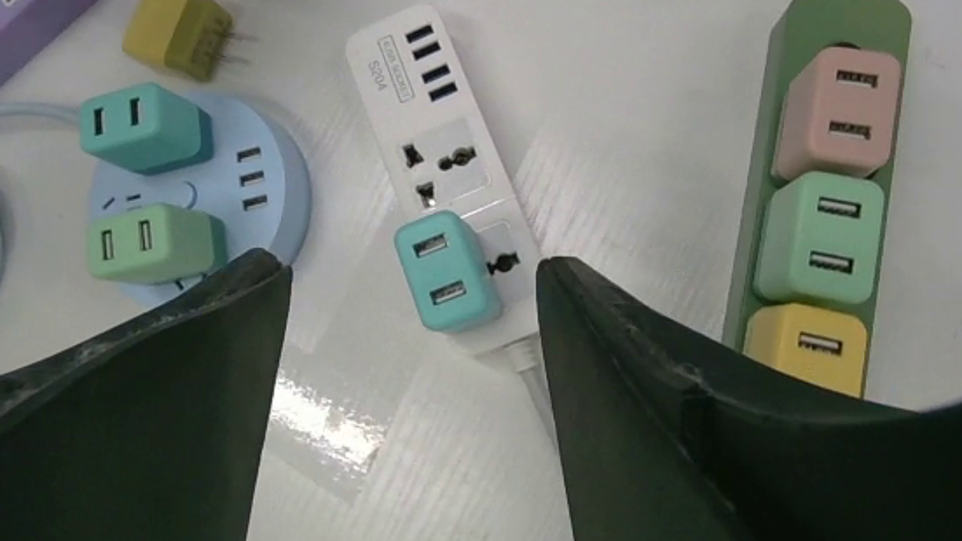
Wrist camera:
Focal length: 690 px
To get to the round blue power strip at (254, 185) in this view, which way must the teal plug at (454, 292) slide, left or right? left
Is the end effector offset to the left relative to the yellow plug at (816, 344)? yes
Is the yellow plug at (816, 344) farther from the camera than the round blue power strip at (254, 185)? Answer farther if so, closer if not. closer
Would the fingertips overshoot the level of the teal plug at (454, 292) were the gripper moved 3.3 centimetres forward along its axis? no
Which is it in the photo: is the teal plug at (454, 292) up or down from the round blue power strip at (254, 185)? down
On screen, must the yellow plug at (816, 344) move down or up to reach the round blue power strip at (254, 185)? up
